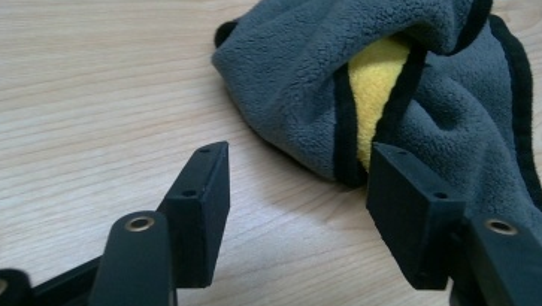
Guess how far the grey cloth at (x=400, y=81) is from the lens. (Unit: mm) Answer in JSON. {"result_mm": 146}
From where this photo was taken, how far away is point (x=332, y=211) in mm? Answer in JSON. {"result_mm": 150}
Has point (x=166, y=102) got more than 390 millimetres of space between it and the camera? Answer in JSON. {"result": false}
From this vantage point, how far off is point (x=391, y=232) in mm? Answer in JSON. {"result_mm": 87}
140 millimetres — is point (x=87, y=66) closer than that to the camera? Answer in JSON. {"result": false}
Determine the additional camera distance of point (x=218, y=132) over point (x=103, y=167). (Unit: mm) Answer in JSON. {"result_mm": 23}
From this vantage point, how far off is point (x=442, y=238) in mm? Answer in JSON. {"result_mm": 72}
